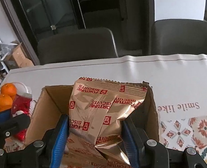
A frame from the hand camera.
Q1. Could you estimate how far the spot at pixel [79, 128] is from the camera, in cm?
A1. around 10.3 centimetres

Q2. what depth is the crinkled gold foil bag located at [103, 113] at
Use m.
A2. around 0.103 metres

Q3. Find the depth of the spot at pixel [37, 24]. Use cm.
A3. around 138.8 centimetres

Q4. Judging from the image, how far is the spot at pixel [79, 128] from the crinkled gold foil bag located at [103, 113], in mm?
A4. around 23 millimetres

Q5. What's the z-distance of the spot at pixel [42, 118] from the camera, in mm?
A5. around 277 millimetres

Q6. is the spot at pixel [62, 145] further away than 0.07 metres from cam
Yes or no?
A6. yes

